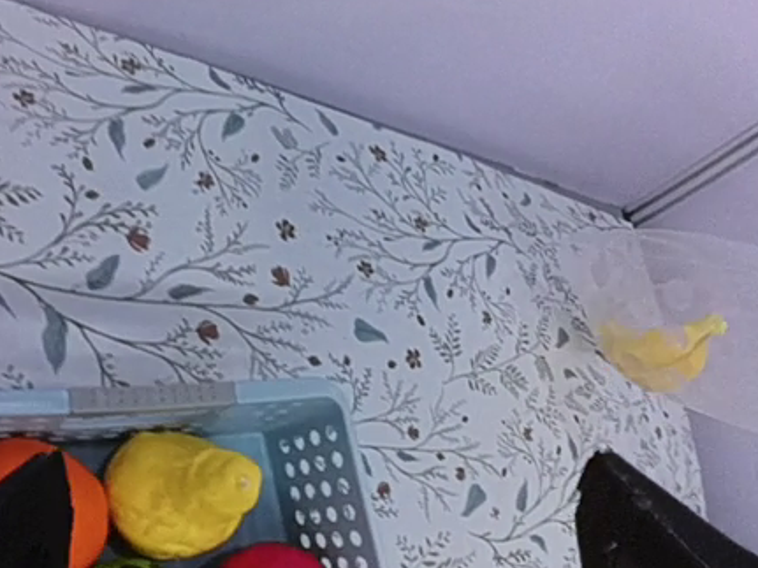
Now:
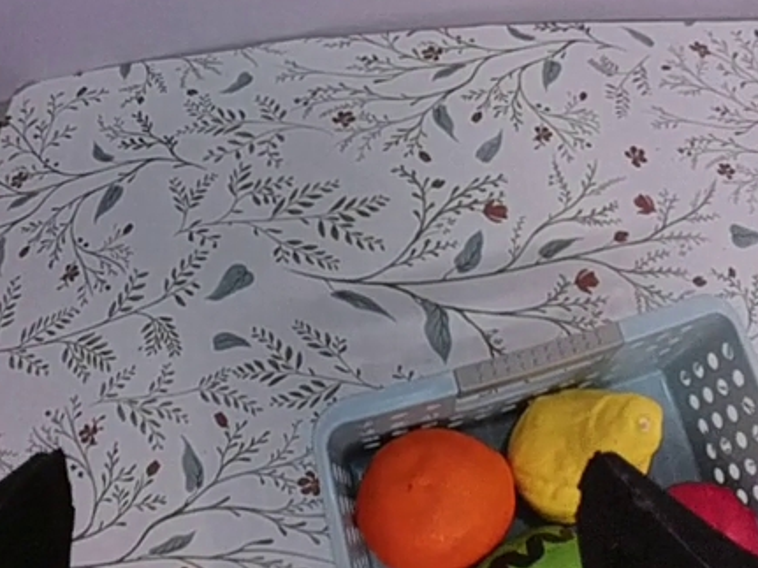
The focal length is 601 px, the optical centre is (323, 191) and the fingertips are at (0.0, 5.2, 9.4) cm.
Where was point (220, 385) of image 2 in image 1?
out of view
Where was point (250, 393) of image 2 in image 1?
out of view
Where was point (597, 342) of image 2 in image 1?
[210, 397]
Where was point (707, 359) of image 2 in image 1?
[310, 435]
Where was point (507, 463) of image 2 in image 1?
[103, 489]
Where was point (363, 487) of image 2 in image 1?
out of view
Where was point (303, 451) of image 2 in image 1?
out of view
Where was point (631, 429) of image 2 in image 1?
[230, 485]
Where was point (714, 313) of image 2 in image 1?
[325, 397]
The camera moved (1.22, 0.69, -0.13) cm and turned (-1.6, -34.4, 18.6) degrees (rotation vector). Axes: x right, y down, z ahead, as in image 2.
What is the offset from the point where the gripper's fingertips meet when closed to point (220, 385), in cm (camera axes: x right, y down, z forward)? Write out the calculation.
In image 1: out of view, so can't triangulate
Depth by eye: about 33.6 cm
Right of the camera: about -6.0 cm
Down from the camera: about 11.4 cm
Offset = (right, down, depth) - fingertips = (-6.0, 11.4, 33.6) - (0.0, 5.2, 9.4) = (-6.0, 6.2, 24.2) cm
Between the fingers? no
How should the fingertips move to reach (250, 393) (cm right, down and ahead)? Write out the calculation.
In image 1: out of view, so can't triangulate
Depth by eye: about 33.2 cm
Right of the camera: about -4.2 cm
Down from the camera: about 11.7 cm
Offset = (right, down, depth) - fingertips = (-4.2, 11.7, 33.2) - (0.0, 5.2, 9.4) = (-4.2, 6.5, 23.8) cm
Between the fingers? no
